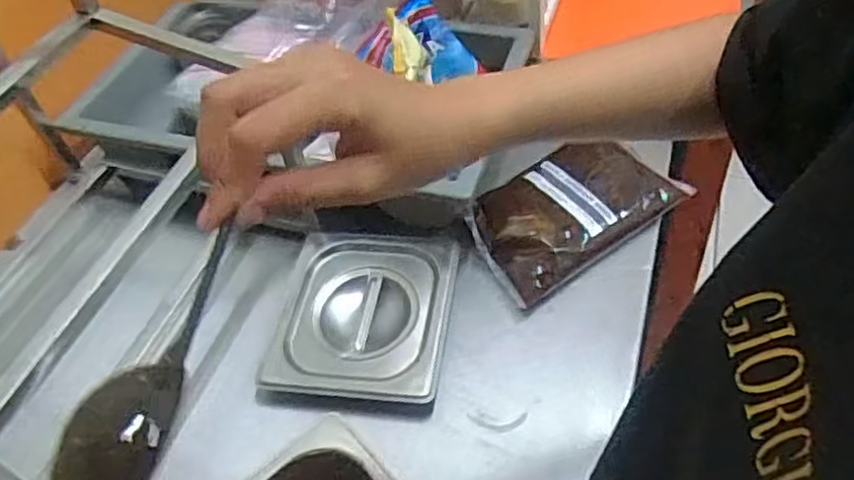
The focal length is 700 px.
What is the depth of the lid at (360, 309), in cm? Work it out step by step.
Opposite edges: (258, 387), (461, 246)
Actual size ≈ 23.7 cm
Size in the image = √((461 − 258)² + (387 − 246)²) = 247 px
Distance = focal length × actual size ÷ size in the image = 700 × 23.7 ÷ 247 = 67.2 cm
